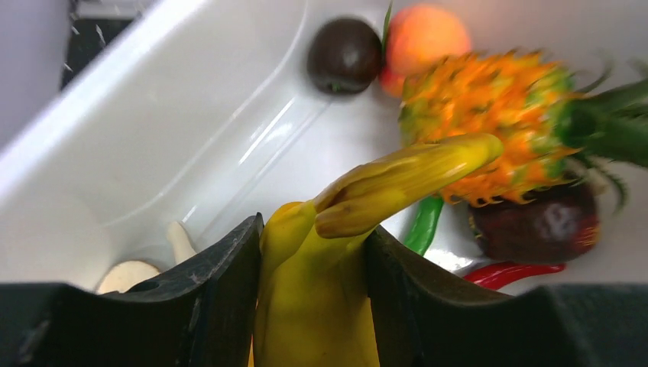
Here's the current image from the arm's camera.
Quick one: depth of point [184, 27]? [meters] Close to 0.168 meters.
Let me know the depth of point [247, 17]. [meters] Point [247, 17] sits about 0.200 meters away.
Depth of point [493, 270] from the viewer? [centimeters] I'd say 26.2 centimeters.
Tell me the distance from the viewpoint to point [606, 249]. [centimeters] I'd estimate 22.7 centimeters.
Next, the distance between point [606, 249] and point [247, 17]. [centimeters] I'd say 28.6 centimeters.
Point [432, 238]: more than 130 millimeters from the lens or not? yes
